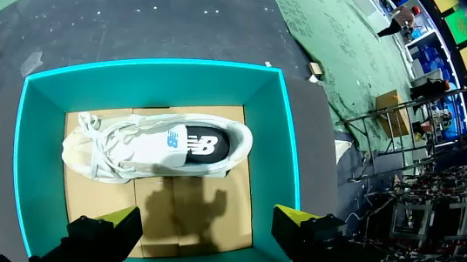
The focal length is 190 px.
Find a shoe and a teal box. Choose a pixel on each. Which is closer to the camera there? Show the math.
Shoe: at (120, 149), depth: about 21.2 cm
Teal box: at (152, 82), depth: about 23.7 cm
Depths: 21.2 < 23.7
Closer to the camera: shoe
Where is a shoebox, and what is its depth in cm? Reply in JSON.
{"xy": [192, 216], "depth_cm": 30.5}
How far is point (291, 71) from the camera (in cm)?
140.0
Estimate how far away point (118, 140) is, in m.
0.214
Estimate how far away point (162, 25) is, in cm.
121.7
